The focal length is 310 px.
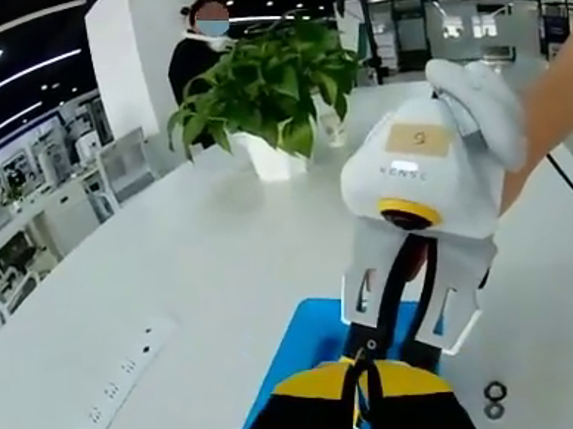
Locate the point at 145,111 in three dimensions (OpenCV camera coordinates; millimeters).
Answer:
(-1446, -998, 2762)

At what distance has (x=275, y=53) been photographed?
52.8 cm

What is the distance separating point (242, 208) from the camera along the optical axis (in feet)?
1.982

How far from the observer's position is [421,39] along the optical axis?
480.9cm

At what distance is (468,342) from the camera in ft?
0.720

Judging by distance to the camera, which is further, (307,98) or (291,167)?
(291,167)

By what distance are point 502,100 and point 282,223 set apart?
0.426 metres

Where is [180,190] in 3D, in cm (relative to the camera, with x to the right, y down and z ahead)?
(-29.9, -6.6, 84.1)

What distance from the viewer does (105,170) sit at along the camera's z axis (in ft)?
6.854

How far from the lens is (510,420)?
144mm

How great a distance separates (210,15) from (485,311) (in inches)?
62.54

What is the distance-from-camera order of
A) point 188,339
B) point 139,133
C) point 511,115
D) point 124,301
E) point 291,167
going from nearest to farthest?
point 511,115
point 188,339
point 124,301
point 291,167
point 139,133

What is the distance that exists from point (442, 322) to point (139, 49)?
3.246m

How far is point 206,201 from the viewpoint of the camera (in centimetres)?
70.7

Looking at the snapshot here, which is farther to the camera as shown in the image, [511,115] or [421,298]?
[421,298]

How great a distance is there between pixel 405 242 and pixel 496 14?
6349 mm

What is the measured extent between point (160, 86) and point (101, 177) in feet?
3.803

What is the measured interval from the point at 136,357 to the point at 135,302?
0.121 metres

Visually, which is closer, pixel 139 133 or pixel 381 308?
pixel 381 308

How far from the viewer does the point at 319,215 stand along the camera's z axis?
491mm

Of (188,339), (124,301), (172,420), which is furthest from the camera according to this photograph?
(124,301)

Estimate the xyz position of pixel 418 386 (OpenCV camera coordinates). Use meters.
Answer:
(0.037, 0.052, 0.077)

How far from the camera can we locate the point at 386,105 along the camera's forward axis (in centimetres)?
106.8
